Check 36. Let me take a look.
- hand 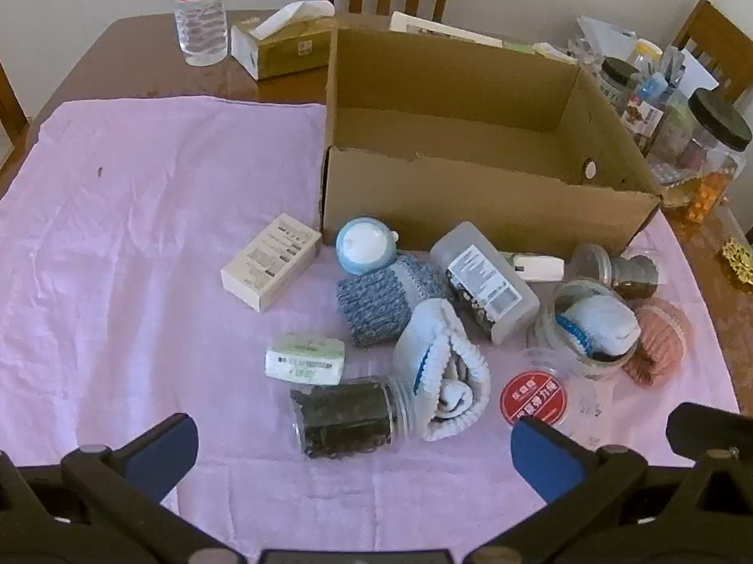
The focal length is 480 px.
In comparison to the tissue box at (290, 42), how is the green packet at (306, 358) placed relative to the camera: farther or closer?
closer
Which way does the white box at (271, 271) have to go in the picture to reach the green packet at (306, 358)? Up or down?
down
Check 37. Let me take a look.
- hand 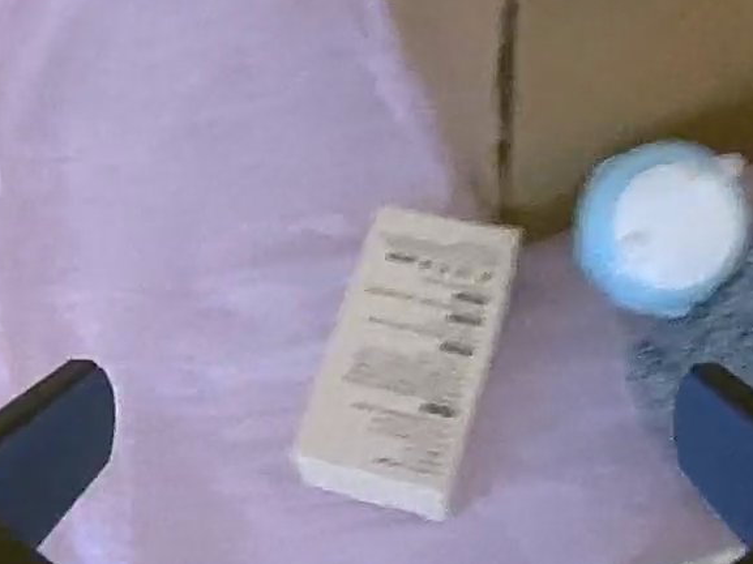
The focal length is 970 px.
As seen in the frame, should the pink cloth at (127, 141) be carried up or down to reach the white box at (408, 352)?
down
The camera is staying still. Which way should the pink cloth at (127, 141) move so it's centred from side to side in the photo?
right
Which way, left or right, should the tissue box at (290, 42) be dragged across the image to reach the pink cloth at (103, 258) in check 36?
left
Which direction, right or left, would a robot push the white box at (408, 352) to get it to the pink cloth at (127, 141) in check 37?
left
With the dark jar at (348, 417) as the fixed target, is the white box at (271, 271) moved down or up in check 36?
down
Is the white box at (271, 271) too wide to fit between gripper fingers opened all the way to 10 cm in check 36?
no
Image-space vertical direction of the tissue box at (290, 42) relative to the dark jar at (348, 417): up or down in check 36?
up
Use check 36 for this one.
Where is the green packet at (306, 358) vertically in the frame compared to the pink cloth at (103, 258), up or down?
down
